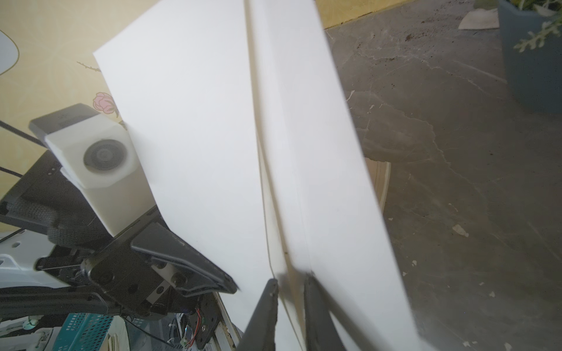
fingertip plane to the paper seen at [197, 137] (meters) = 0.025
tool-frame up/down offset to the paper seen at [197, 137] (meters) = up by 0.063
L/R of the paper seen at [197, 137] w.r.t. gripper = left
